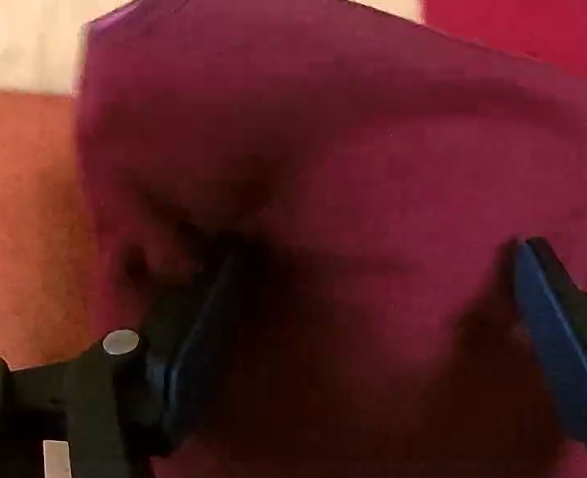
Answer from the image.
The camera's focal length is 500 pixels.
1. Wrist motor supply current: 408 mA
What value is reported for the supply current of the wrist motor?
The reported supply current of the wrist motor is 408 mA.
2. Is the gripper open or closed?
Open
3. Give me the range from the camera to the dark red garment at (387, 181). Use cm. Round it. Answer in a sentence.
Its depth is about 10cm.
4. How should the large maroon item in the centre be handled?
It should be grasped by a fold and lifted gently, so that it does not snag or slip.
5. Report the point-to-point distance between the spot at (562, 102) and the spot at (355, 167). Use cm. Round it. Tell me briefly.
Close to 6cm.
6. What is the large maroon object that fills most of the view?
A piece of fabric
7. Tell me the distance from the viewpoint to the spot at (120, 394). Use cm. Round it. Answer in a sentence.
It's about 8cm away.
